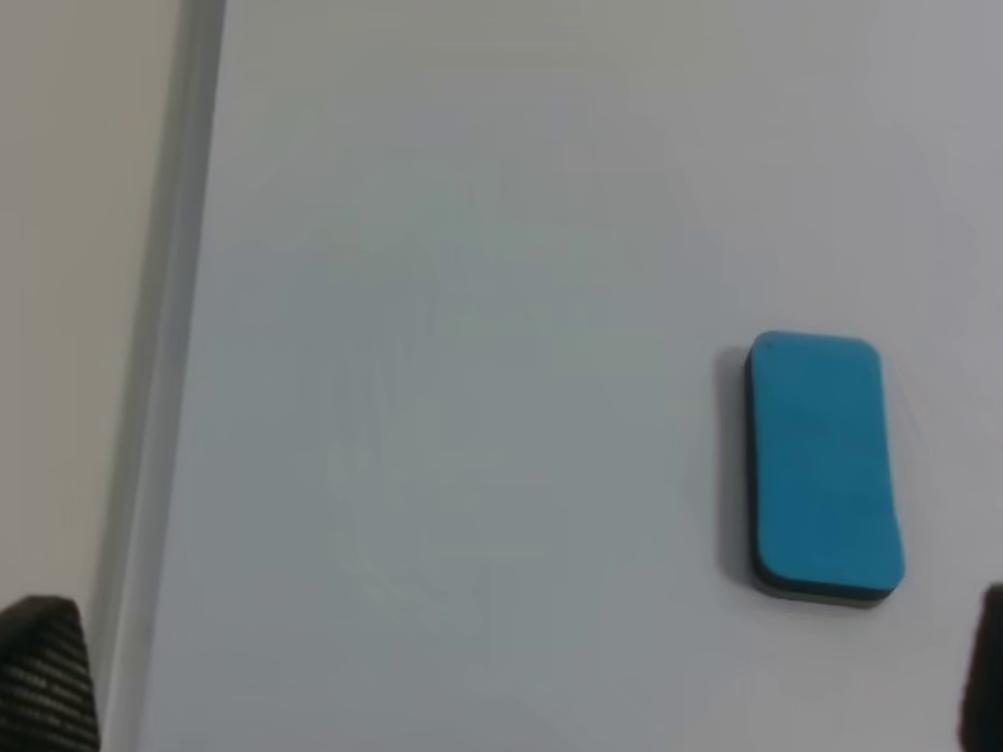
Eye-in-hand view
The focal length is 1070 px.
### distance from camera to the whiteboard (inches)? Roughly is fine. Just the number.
18

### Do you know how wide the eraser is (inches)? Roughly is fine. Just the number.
2

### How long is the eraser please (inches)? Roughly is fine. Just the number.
4

